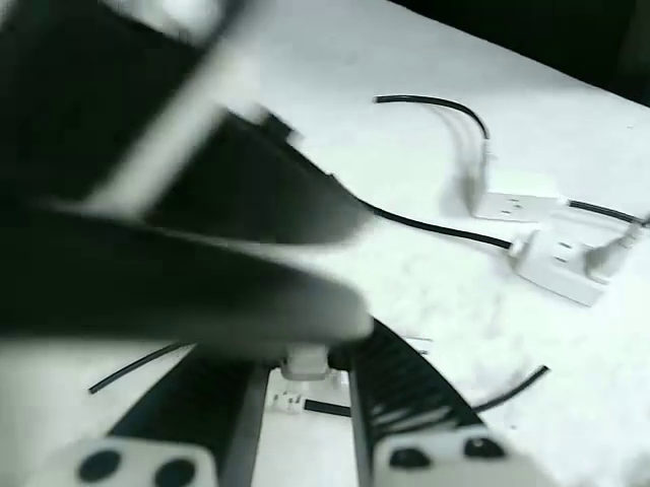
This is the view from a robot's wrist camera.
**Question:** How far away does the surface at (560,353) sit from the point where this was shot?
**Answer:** 24.9 cm

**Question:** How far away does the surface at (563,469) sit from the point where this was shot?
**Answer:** 21.4 cm

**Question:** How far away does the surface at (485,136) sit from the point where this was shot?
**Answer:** 35.2 cm

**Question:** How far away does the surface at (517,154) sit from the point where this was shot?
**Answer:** 34.6 cm

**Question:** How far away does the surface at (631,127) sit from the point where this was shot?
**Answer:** 36.4 cm

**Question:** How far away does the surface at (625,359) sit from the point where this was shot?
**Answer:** 24.6 cm

